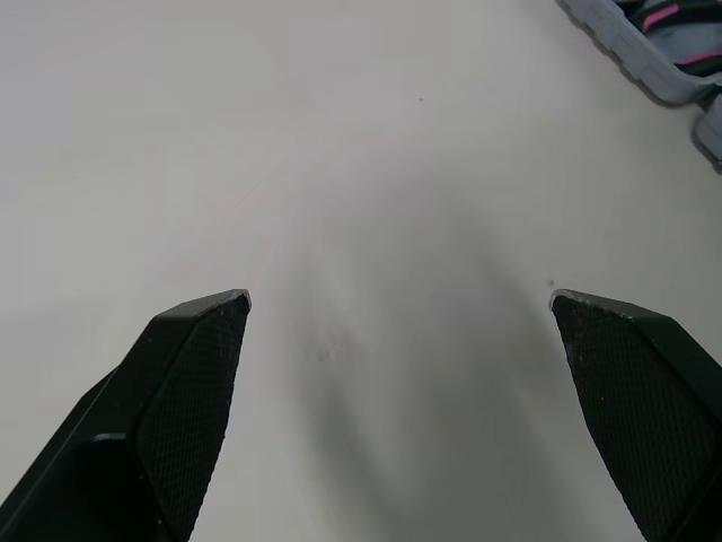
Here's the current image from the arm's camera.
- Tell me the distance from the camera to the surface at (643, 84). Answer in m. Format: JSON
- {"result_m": 0.241}
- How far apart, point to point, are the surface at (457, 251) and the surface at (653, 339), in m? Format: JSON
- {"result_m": 0.127}
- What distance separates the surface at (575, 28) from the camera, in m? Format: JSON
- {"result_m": 0.257}
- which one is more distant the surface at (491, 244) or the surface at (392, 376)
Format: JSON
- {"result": "surface at (491, 244)"}
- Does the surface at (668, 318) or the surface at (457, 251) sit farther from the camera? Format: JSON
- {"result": "surface at (457, 251)"}
